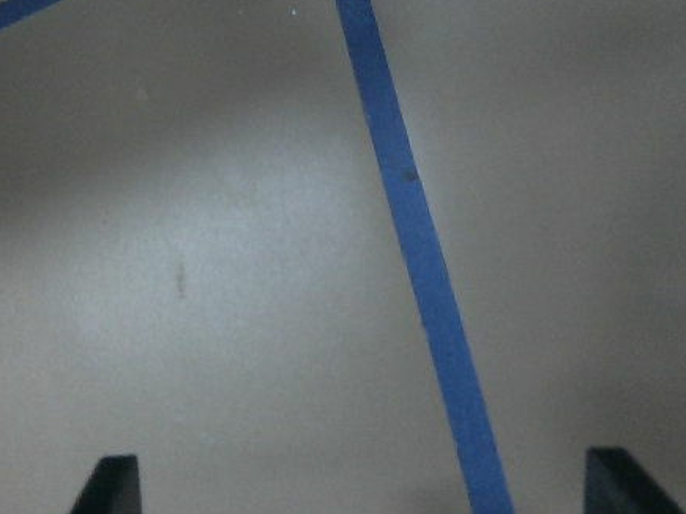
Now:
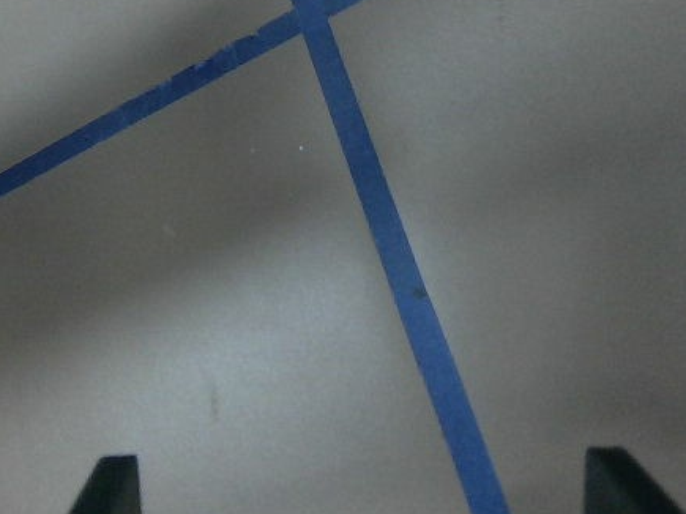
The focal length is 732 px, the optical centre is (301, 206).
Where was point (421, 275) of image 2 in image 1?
[414, 156]
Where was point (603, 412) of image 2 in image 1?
[594, 308]
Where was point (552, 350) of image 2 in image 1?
[547, 242]
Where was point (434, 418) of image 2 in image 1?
[414, 306]
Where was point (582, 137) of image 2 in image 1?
[604, 17]
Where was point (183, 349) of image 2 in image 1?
[151, 221]
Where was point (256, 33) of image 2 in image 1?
out of view
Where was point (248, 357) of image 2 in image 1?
[220, 233]
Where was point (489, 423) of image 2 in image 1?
[472, 314]
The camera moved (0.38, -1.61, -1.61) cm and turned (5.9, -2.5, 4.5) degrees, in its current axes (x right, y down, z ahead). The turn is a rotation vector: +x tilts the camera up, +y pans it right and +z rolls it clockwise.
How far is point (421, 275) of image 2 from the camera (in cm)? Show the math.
Same point in image 1: (414, 156)
Lens distortion: small
Without the rotation = (414, 156) rotated by (-5.9, 2.5, -4.5) degrees = (445, 221)
Disparity in y = 221 - 275 = -54 px
Pixels from centre = 221 - 206 = 15 px
Depth = (focal length · move down - pixels from centre · move ahead) / disparity = (732 · (-1.61) - 15 · (-1.61)) / (-54) = (-1178.52 - (-24.15)) / (-54) = -1154.37 / (-54) = 21.4 cm
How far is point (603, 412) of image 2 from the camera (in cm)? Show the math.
Same point in image 1: (594, 308)
Lens distortion: small
Without the rotation = (594, 308) rotated by (-5.9, 2.5, -4.5) degrees = (648, 363)
Disparity in y = 363 - 412 = -49 px
Pixels from centre = 363 - 206 = 157 px
Depth = (focal length · move down - pixels from centre · move ahead) / disparity = (732 · (-1.61) - 157 · (-1.61)) / (-49) = (-1178.52 - (-252.77)) / (-49) = -925.75 / (-49) = 18.9 cm
